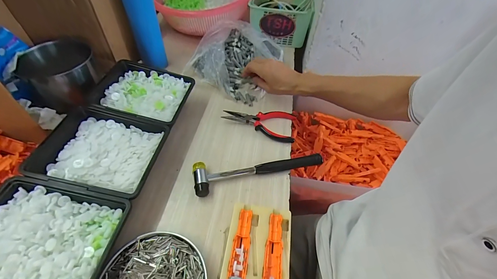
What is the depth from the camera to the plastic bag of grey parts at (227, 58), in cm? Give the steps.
Edge pixels: (192, 55), (265, 94)
Actual size across the line of sight ≈ 20.7 cm
Size in the image = √((265 - 192)² + (94 - 55)²) = 83 px
Focal length ≈ 240 px
Depth = focal length × actual size / size in the image = 240 × 20.7 / 83 = 59.9 cm
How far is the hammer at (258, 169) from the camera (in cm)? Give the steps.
Edge pixels: (192, 173), (322, 163)
Actual size across the line of sight ≈ 23.6 cm
Size in the image = √((322 - 192)² + (173 - 163)²) = 130 px
Depth = focal length × actual size / size in the image = 240 × 23.6 / 130 = 43.6 cm
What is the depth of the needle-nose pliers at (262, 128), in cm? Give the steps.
Edge pixels: (223, 110), (296, 118)
Actual size across the line of sight ≈ 15.7 cm
Size in the image = √((296 - 223)² + (118 - 110)²) = 73 px
Depth = focal length × actual size / size in the image = 240 × 15.7 / 73 = 51.6 cm
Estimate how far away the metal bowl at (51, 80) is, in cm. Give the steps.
Edge pixels: (26, 50), (81, 104)
Actual size across the line of sight ≈ 15.9 cm
Size in the image = √((81 - 26)² + (104 - 50)²) = 77 px
Depth = focal length × actual size / size in the image = 240 × 15.9 / 77 = 49.6 cm
